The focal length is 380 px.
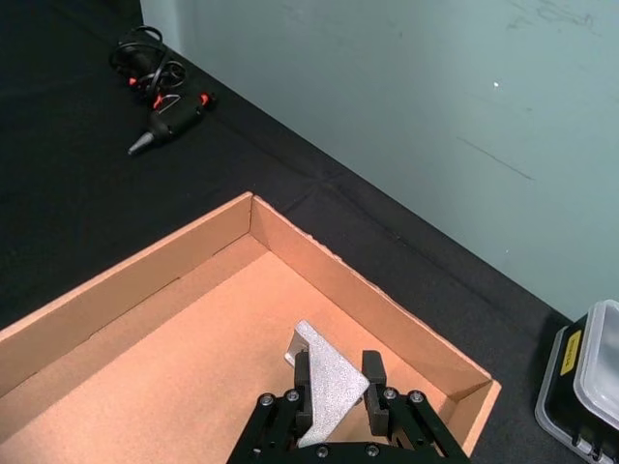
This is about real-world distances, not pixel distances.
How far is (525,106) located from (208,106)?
39.6cm

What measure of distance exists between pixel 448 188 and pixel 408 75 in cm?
18.9

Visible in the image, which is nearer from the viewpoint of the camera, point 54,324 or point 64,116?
point 54,324

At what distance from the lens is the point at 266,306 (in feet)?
0.85

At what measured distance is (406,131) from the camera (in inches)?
24.43

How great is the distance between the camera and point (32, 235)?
262mm

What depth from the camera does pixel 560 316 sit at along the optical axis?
305 millimetres

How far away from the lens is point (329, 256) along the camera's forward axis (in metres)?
0.25

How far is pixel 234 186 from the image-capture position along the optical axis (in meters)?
0.33

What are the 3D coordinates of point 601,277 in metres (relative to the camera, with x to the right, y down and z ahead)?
(0.407, 0.063, 0.525)

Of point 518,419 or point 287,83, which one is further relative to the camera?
point 287,83

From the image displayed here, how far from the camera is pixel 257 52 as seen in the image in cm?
76.0

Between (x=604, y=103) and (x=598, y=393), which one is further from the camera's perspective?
(x=604, y=103)

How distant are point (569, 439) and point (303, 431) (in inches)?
7.56

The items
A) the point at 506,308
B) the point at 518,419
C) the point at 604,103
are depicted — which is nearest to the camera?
the point at 518,419

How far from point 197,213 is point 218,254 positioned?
47 millimetres

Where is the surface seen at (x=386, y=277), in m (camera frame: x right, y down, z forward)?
(0.061, 0.035, 0.298)

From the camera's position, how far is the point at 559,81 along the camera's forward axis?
45.1 cm

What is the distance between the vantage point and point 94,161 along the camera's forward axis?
32.0 cm

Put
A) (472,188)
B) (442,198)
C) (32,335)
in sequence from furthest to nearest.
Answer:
(442,198), (472,188), (32,335)

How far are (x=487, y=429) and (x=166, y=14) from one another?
98.1 cm

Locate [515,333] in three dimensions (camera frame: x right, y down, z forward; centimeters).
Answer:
(15.6, 7.6, 28.6)

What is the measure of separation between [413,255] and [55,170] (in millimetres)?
301
